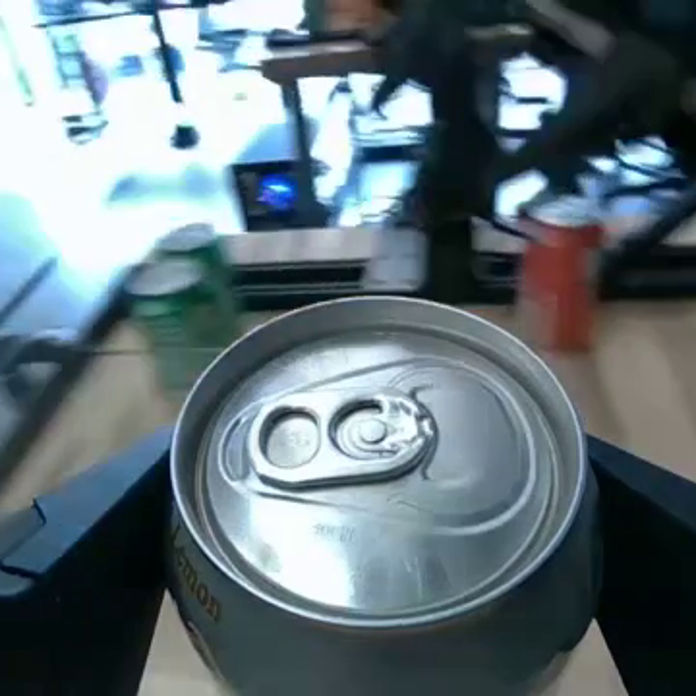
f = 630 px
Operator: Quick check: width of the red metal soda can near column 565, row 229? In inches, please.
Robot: Best guess: 2.2 in.
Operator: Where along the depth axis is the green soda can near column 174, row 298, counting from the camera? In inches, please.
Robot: I'd estimate 19.3 in.
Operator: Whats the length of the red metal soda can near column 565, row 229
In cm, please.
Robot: Around 12.8 cm, longest side.
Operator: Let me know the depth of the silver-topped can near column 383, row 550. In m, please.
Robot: 0.069 m from the camera.
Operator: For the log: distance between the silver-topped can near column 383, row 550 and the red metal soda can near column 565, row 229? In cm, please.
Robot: It's about 47.4 cm.
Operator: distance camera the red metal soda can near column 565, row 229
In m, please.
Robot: 0.487 m, roughly.
